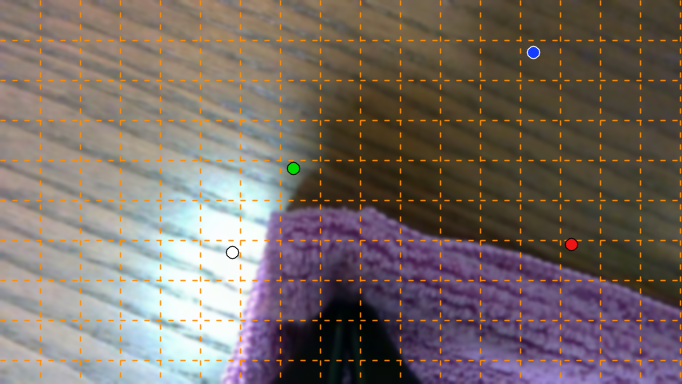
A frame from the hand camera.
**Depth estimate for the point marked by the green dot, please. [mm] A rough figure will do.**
About 89mm from the camera.

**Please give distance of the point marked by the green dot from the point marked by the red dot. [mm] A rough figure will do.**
The distance is about 76mm.

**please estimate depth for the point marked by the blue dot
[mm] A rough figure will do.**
I'd estimate 80mm.

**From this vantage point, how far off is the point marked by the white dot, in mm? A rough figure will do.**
95mm or so.

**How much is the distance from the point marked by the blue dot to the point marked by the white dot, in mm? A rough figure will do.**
Roughly 91mm in a straight line.

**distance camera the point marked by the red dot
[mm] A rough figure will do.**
Estimated at 91mm.

